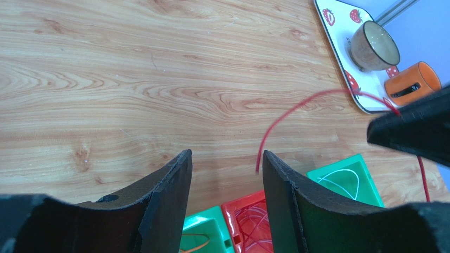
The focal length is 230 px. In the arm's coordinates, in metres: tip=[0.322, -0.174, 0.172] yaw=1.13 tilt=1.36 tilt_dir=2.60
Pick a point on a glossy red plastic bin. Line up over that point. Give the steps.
Glossy red plastic bin: pixel (244, 211)
Going straight down, the gripper lands at: (172, 196)
Error right in the picture ~ 0.068 m
Error up in the picture ~ -0.019 m
Picture right, in the arm's axes = (cos(yaw), sin(yaw)) = (cos(1.13), sin(1.13)) = (0.427, 0.904)
Picture up, in the arm's axes = (-sin(yaw), cos(yaw)) = (-0.904, 0.427)
Move = error right * picture right + error up * picture up = 0.068 * (0.427, 0.904) + (-0.019) * (-0.904, 0.427) = (0.046, 0.053) m
Goal = tip + move = (0.322, -0.174) + (0.046, 0.053) = (0.368, -0.121) m
Distance to move = sqrt(0.046**2 + 0.053**2) = 0.070 m
Lined up to begin with (within 0.02 m)? 0.070 >= 0.02, so no
